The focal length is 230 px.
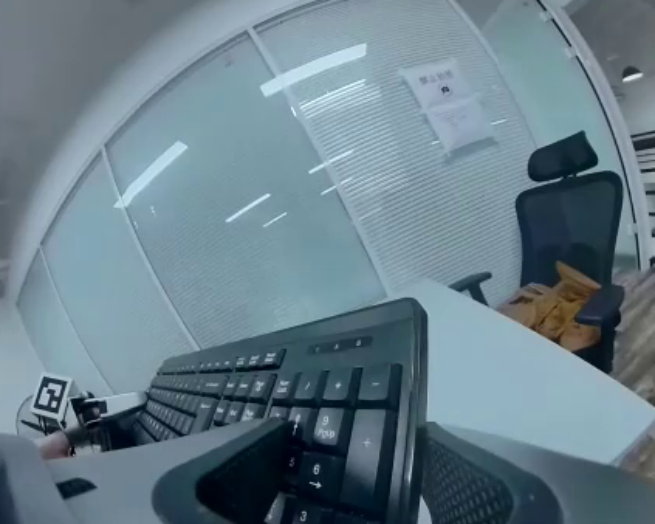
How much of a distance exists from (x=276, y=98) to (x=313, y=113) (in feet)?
0.671

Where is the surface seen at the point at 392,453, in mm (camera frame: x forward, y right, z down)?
(71, 25, 75)

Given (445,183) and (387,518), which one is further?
(445,183)

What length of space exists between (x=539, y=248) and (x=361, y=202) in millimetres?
837

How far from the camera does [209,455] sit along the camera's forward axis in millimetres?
59

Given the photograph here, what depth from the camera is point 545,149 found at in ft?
2.548

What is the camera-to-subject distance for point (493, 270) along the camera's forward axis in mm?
1016

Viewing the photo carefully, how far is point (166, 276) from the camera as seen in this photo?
1.183 metres

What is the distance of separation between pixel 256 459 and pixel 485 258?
1.250 metres

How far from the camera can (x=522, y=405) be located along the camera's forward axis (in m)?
0.233

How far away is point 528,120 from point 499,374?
4.577 feet

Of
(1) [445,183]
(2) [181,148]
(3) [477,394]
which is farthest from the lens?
(2) [181,148]

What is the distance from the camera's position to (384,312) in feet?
0.387

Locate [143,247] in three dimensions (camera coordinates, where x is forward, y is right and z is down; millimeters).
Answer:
(1182, -1043, -122)

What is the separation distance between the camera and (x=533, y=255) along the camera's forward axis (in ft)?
2.789

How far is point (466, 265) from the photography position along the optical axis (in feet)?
3.384

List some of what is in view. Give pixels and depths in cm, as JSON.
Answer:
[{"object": "keyboard", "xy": [333, 496], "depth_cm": 6.6}]

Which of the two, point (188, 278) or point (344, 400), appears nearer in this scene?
point (344, 400)
